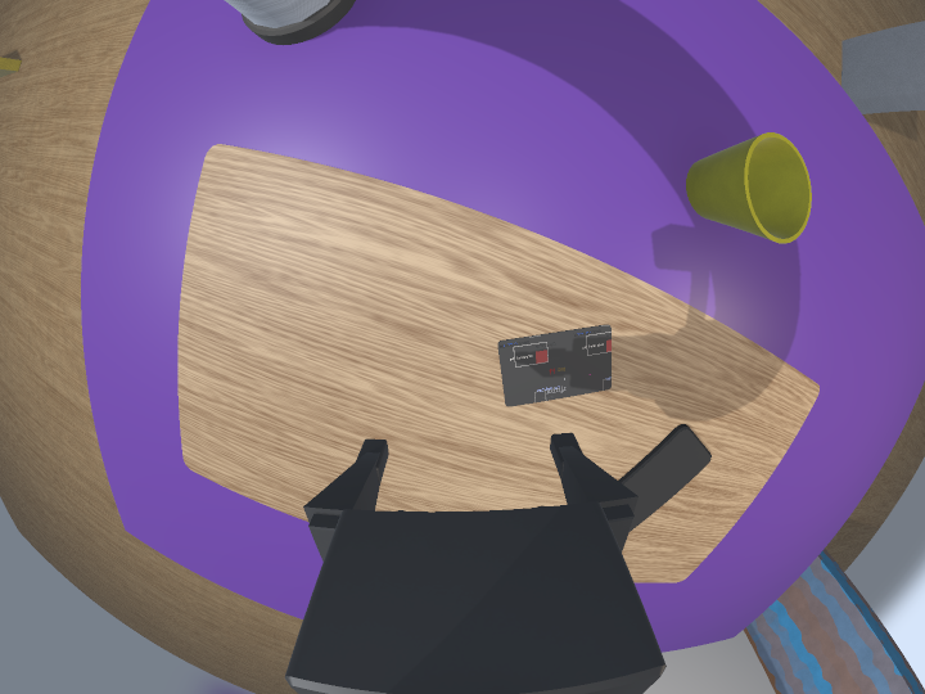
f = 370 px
How far apart are the jaw tips and the cup @ (767, 184) (inches)?

10.5

Homework: given the wrist camera view, must the robot's hand move up or down to point directly at the phone @ (666, 471)?

down

Gripper-to-spot at (819, 186) alignment offset, please. [inches] Count left and down as positive.

(-13.5, -6.2)

I'm trying to aim at the spot at (152, 97) — tell me the sideways and up/down shift. [inches] Count left and down as positive.

(10.7, -8.9)

You're looking through the wrist camera. How would you move to aim straight at the spot at (669, 551) (inches)? Positive means left and down.

(-9.9, 10.7)

What forward distance along the approach axis separates the fingertips from the phone @ (666, 471) (inches)?

4.9

By how much, and which way, is the card @ (555, 365) off to the side of the gripper (inches)? Use signs: + is left.

-2.6

